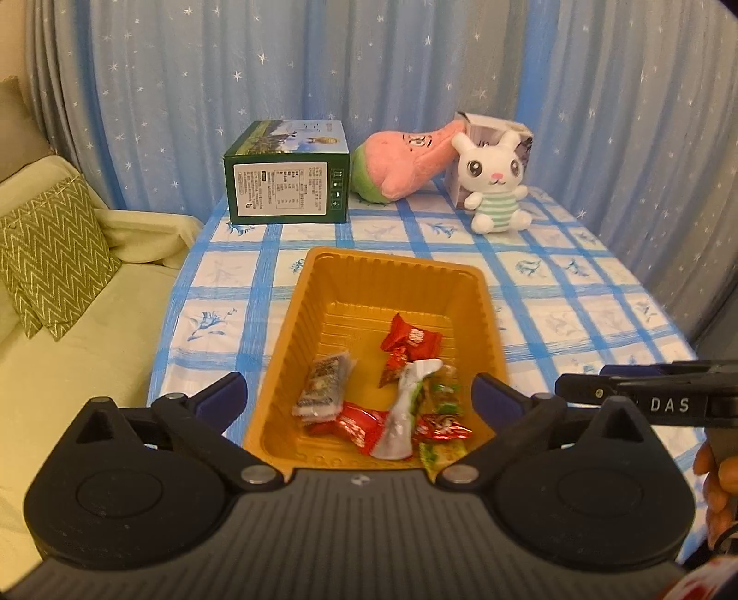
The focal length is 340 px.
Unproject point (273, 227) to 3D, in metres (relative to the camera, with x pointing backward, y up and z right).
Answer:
(-0.563, 0.110, -0.145)

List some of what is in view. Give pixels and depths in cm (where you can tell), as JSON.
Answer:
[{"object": "pink plush", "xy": [406, 162], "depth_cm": 59.1}, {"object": "red packet", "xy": [411, 337], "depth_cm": 36.5}, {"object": "green carton", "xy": [288, 185], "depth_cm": 53.0}, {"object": "dark grey packet", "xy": [323, 383], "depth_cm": 30.5}, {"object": "zigzag cushion", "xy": [51, 259]}, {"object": "white-and-green wrapper", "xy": [406, 416], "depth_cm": 28.6}]

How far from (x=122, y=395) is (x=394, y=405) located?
698 millimetres

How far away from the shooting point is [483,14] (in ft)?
1.740

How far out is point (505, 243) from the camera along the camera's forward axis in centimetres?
58.0

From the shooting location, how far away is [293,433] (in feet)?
0.947

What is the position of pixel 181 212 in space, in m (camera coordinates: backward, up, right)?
(-1.078, 0.283, -0.629)

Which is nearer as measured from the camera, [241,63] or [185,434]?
[185,434]

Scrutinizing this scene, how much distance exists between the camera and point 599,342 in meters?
0.408

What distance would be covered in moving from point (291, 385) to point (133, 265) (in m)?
1.000

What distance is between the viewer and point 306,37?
0.684m

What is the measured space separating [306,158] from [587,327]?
504 mm

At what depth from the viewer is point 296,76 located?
738mm

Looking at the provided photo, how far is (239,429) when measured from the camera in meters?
0.294

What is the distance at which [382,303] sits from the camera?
43.3 cm

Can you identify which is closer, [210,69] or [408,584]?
[408,584]

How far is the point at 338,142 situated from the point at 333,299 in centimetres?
29.3

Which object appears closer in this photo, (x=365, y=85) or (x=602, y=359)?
(x=602, y=359)
